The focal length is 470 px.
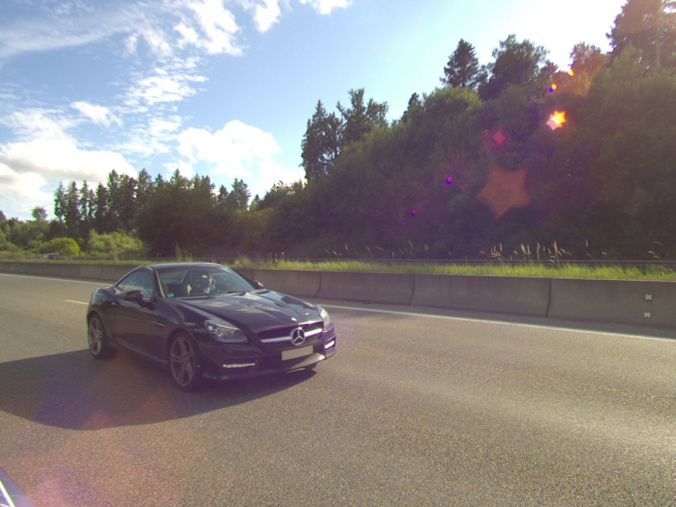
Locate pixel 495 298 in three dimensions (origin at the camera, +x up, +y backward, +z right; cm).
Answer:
(-97, -1040, 356)

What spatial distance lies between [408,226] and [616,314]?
96.6 feet

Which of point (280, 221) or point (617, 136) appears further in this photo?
point (280, 221)

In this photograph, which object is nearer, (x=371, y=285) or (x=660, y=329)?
(x=660, y=329)

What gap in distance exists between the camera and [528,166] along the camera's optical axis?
29.5 meters

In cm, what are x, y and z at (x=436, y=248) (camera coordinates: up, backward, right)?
(39, -3544, 752)

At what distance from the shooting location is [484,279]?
10629 millimetres

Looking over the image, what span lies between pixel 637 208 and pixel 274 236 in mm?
35947

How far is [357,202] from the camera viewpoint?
42400 millimetres

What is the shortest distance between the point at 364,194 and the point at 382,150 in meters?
3.96

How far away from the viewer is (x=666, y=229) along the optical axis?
26886 mm

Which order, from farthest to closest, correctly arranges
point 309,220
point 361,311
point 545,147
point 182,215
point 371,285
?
1. point 182,215
2. point 309,220
3. point 545,147
4. point 371,285
5. point 361,311

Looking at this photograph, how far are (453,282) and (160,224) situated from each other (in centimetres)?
6372

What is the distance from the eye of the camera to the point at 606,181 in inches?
1042

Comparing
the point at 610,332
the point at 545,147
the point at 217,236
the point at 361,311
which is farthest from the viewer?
the point at 217,236

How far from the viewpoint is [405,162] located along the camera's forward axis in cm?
3940

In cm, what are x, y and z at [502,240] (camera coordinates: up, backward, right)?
(93, -3436, 1227)

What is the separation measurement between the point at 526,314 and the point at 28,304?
564 inches

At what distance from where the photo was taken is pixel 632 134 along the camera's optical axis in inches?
1000

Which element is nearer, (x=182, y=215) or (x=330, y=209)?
(x=330, y=209)

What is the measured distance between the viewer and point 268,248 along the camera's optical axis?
55262 mm

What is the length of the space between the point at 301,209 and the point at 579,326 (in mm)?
45919

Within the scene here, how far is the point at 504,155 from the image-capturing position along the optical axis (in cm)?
3249
